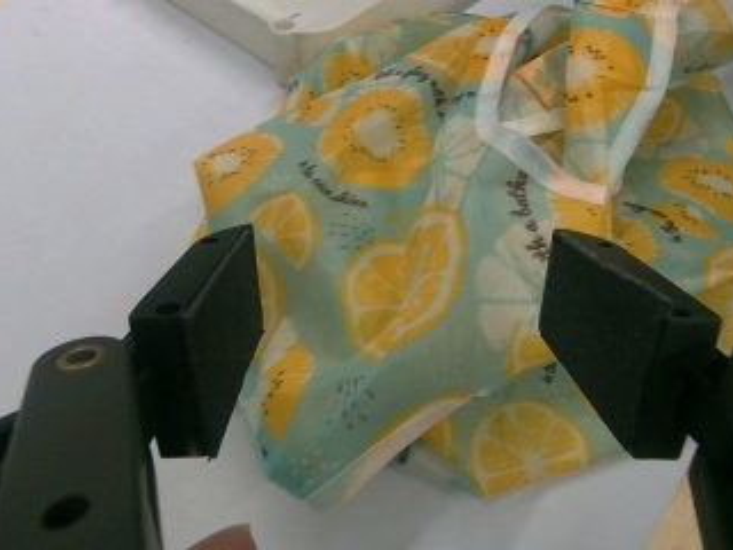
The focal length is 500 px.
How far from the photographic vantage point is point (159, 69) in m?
0.323

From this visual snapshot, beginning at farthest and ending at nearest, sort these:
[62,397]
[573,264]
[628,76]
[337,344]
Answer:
[628,76] > [337,344] > [573,264] > [62,397]

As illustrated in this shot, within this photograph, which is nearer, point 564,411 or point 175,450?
point 175,450

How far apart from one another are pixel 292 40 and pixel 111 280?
0.168 m

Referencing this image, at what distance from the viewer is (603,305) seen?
0.298ft

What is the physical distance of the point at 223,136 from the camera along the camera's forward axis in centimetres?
29.1

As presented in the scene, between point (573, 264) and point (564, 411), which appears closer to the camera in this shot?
point (573, 264)

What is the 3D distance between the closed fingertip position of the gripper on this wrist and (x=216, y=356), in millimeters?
43

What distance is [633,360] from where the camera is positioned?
8.3 centimetres

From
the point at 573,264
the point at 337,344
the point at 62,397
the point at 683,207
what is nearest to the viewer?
the point at 62,397

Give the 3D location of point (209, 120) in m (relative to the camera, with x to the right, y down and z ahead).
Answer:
(-0.094, -0.093, 0.299)

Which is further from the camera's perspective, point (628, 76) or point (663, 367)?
point (628, 76)

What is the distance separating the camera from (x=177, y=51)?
13.19 inches

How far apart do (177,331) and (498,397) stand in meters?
0.139

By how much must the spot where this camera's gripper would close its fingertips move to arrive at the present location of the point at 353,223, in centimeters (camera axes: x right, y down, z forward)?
(-1.0, -1.3, 6.4)

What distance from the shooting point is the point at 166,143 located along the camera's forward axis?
0.940 feet

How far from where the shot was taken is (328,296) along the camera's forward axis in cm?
16.3

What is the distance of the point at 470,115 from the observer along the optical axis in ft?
0.595

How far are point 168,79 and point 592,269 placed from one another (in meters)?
0.308

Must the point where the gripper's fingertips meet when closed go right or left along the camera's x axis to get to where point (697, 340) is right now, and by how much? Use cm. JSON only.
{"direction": "right", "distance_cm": 4.5}

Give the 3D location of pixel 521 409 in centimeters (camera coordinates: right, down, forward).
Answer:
(5.7, 5.0, 18.4)

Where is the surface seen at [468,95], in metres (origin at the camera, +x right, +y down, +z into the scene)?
(0.039, -0.069, 0.189)

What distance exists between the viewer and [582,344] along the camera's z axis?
97 millimetres

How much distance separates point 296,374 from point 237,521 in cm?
6.6

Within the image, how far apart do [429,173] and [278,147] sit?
61 mm

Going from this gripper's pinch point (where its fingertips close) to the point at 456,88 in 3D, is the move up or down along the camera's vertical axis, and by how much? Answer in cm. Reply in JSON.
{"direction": "up", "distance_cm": 7.0}

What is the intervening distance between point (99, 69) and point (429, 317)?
294 mm
